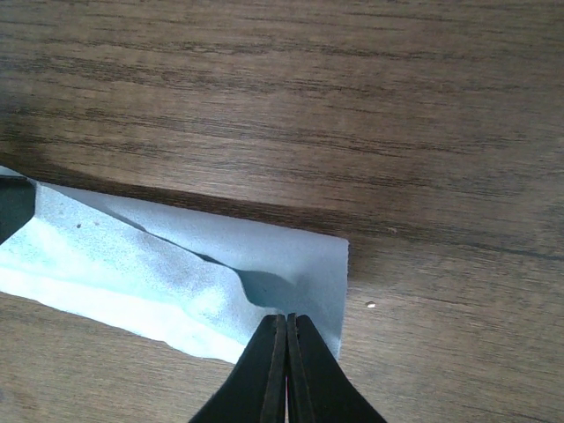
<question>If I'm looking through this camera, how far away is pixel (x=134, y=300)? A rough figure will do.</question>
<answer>About 0.11 m.</answer>
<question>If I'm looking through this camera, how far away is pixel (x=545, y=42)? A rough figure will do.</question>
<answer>About 0.08 m.</answer>
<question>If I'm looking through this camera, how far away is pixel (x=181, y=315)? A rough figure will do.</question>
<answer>About 0.11 m.</answer>
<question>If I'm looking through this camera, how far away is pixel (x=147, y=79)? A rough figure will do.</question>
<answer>About 0.10 m.</answer>
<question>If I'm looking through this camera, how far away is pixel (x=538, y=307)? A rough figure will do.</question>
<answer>About 0.10 m.</answer>
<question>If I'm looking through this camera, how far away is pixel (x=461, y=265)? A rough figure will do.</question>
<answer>About 0.10 m.</answer>
